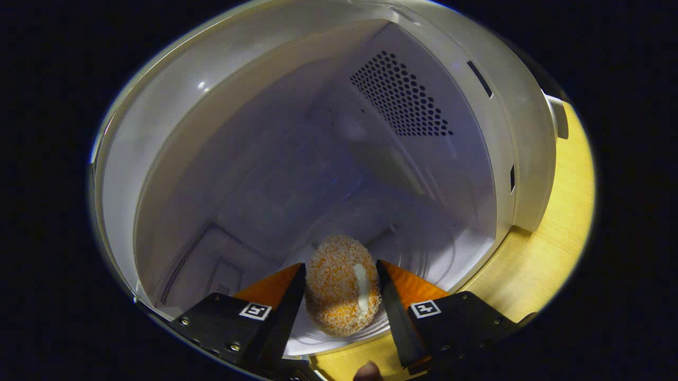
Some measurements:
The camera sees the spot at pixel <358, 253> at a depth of 0.12 metres.
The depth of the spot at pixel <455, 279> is 0.09 metres.
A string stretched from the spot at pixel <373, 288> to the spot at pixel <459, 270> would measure 0.07 metres.
